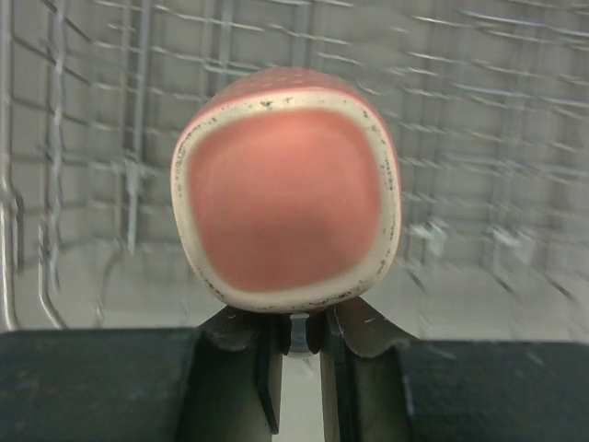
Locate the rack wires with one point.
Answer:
(479, 138)

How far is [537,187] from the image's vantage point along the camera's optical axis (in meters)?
0.323

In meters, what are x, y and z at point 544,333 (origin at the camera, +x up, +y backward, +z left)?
(-0.110, -0.350, -0.241)

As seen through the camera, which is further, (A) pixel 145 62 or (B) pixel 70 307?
(B) pixel 70 307

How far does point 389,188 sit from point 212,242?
0.040m

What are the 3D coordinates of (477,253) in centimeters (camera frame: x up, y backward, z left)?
(-2.9, -32.1, -16.0)

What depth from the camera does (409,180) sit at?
0.305 metres

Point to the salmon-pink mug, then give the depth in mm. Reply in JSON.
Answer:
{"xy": [286, 197], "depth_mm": 74}

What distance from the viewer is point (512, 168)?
0.316m

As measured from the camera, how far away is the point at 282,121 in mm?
71

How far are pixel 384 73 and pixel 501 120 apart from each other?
11.3cm

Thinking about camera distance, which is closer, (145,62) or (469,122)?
(145,62)

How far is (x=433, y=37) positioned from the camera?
29.3 cm

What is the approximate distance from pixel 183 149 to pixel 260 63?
22.8cm

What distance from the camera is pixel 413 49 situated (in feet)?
0.958

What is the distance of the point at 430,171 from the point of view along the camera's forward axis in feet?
1.005

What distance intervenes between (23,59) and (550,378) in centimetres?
34.1

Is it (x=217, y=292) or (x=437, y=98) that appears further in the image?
(x=437, y=98)

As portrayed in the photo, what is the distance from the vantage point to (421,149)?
0.303 m
